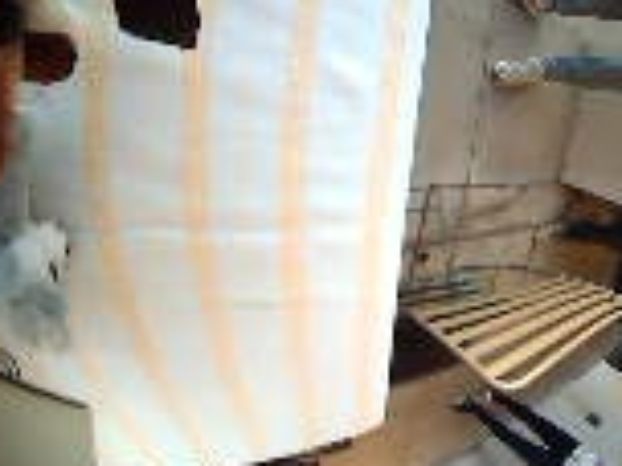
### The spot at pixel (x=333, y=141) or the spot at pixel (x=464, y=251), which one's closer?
The spot at pixel (x=333, y=141).

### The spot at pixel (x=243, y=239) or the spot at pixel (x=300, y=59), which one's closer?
The spot at pixel (x=300, y=59).

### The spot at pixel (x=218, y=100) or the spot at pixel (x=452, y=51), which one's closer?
The spot at pixel (x=218, y=100).

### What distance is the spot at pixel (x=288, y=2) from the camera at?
Around 160 mm.

